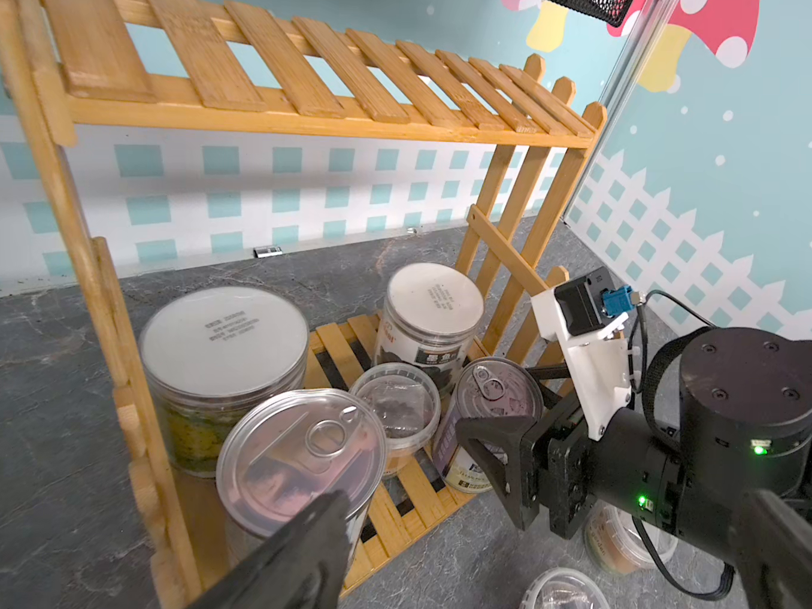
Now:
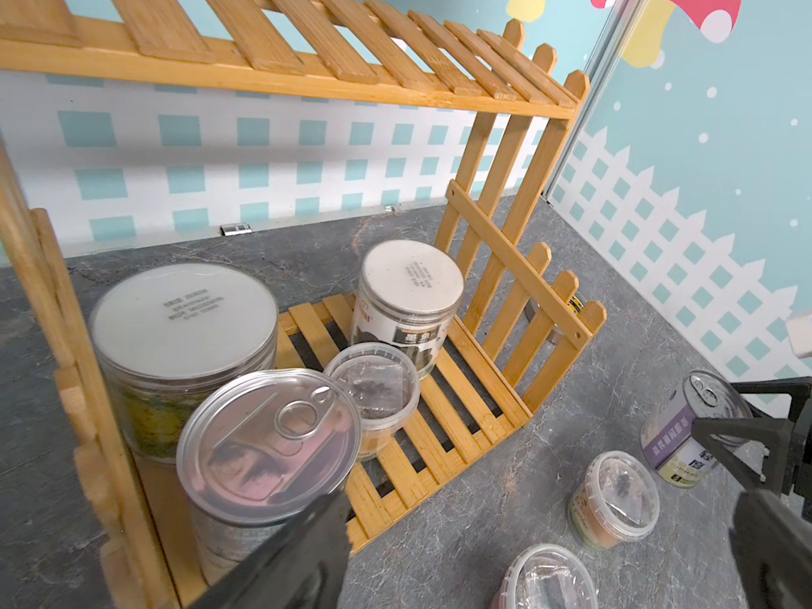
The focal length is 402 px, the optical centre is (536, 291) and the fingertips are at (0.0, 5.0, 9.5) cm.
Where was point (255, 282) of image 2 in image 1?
[287, 304]
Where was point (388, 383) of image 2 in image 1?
[410, 403]
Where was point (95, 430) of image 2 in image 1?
[145, 446]
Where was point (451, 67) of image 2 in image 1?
[476, 104]
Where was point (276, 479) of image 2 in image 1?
[306, 496]
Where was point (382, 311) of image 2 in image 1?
[405, 333]
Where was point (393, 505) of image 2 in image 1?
[413, 524]
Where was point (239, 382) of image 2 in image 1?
[274, 401]
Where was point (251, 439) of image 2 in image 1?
[284, 456]
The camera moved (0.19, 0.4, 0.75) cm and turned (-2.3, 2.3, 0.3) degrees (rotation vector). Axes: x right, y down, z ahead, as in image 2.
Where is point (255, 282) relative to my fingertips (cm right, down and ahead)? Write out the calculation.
In image 1: (287, 304)
Lens distortion: small
Without the rotation = (287, 304) rotated by (2.3, -2.3, -0.3) degrees = (264, 289)
Disparity in x = 264 - 255 = 9 px, too small to triangulate
Estimated depth ≈ 27.0 cm
Right of the camera = (x - centre x) * depth / focal length = (255 - 536) * 27.0 / 402 = -18.9 cm
Down from the camera = (y - centre y) * depth / focal length = (282 - 291) * 27.0 / 402 = -0.6 cm
From the fingertips = (right, down, depth) - fingertips = (-18.9, -0.6, 27.0) - (0.0, 5.0, 9.5) = (-18.9, -5.6, 17.5) cm
If I closed now, would that point be between the fingertips? no
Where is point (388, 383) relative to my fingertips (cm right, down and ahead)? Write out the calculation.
In image 1: (410, 403)
Lens distortion: small
Without the rotation = (410, 403) rotated by (2.3, -2.3, -0.3) degrees = (394, 388)
Disparity in x = 394 - 388 = 6 px, too small to triangulate
Estimated depth ≈ 30.5 cm
Right of the camera ≈ -11.2 cm
Down from the camera ≈ 6.6 cm
From the fingertips = (right, down, depth) - fingertips = (-11.2, 6.6, 30.5) - (0.0, 5.0, 9.5) = (-11.2, 1.6, 21.0) cm
If I closed now, would that point be between the fingertips? no
